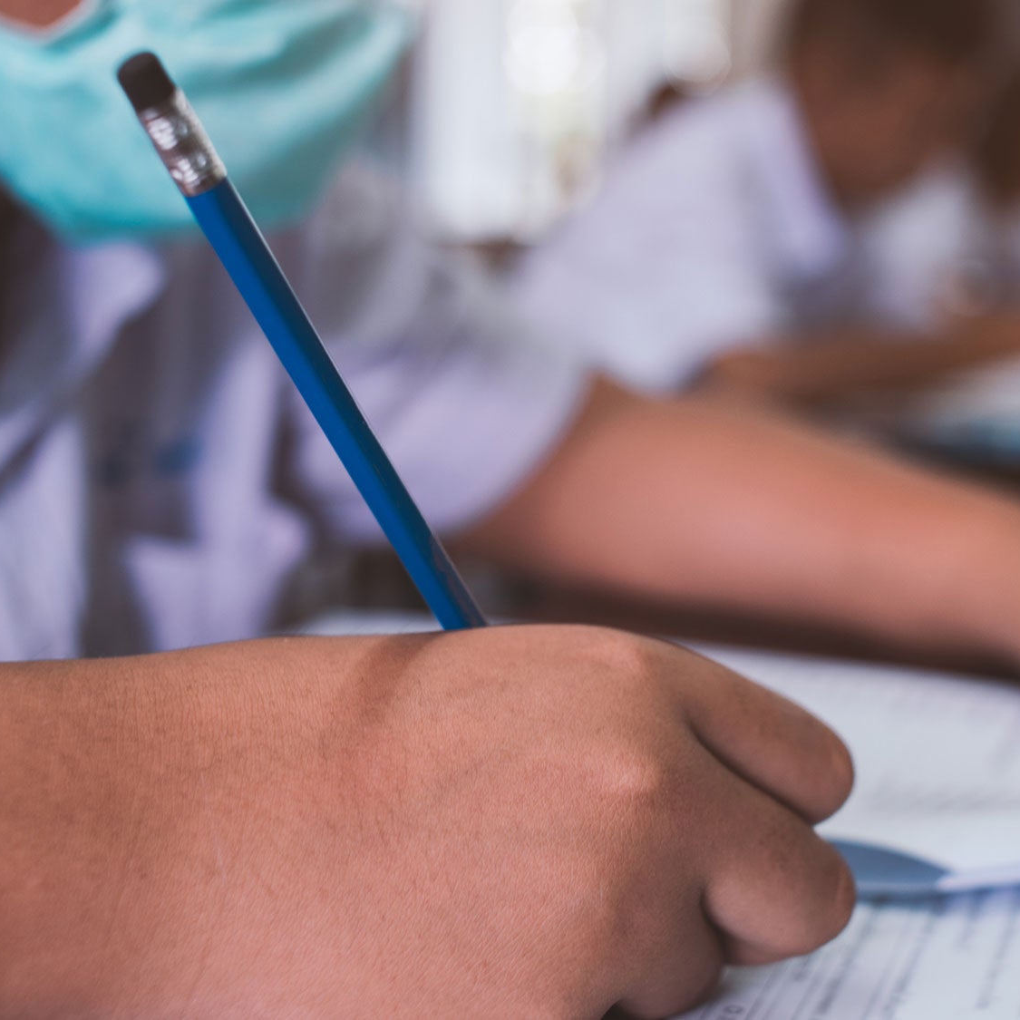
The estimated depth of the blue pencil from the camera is 306 mm.
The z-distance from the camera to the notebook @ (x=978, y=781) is 400 mm.
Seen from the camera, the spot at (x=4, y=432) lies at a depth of 442 mm.
